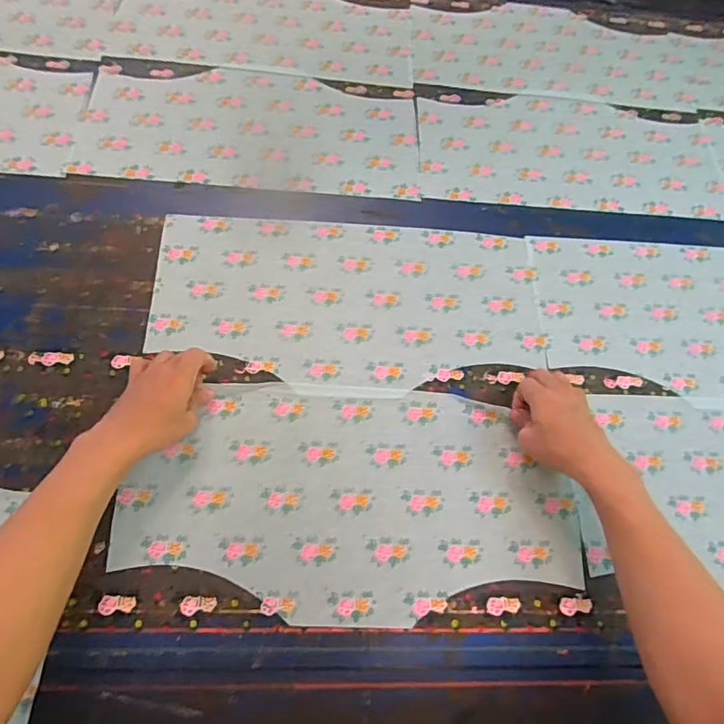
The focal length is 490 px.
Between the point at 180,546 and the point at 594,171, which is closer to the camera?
the point at 180,546

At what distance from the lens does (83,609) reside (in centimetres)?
47.1

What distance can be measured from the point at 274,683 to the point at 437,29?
1003 mm

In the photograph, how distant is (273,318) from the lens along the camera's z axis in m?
0.607

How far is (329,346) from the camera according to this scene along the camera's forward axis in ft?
1.969

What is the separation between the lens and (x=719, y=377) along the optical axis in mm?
633

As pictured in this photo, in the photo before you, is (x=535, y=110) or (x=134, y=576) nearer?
(x=134, y=576)

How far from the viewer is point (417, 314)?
634mm

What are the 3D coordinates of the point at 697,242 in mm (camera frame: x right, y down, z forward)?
(491, -174, 727)

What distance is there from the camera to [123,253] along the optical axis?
24.69 inches

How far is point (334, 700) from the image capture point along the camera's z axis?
0.451 meters

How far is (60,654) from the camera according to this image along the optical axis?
457 mm

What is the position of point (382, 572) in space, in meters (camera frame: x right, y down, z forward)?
(0.021, 0.216, 0.507)

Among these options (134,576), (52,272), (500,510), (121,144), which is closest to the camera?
(134,576)

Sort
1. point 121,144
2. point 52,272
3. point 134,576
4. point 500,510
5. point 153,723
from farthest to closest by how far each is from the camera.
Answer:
point 121,144 > point 52,272 > point 500,510 > point 134,576 > point 153,723

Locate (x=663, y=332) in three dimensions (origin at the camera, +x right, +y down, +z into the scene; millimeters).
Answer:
(397, -39, 653)

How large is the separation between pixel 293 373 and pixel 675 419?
0.463m

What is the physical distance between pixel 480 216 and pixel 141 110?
0.530 meters

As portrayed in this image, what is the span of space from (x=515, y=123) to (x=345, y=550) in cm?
69.2

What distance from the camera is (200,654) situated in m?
0.462

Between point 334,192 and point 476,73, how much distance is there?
36.2cm

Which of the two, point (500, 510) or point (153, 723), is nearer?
point (153, 723)

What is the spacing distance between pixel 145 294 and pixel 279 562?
0.359m
